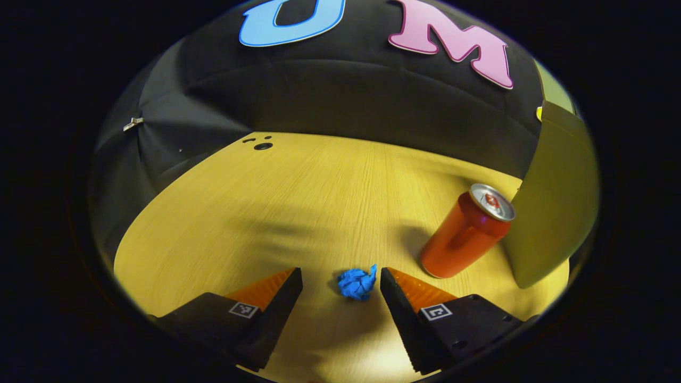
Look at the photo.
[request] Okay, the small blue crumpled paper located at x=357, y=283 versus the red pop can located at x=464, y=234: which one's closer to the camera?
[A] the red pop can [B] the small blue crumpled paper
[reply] [A] the red pop can
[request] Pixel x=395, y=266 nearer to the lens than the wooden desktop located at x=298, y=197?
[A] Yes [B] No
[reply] [A] Yes
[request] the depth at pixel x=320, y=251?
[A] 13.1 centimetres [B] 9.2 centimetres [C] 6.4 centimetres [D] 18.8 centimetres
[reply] [D] 18.8 centimetres
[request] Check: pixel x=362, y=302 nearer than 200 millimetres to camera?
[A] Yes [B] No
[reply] [A] Yes
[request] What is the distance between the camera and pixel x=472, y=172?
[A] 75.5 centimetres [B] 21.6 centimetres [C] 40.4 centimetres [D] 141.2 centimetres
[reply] [C] 40.4 centimetres
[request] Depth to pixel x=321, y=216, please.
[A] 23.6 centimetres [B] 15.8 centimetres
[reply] [A] 23.6 centimetres
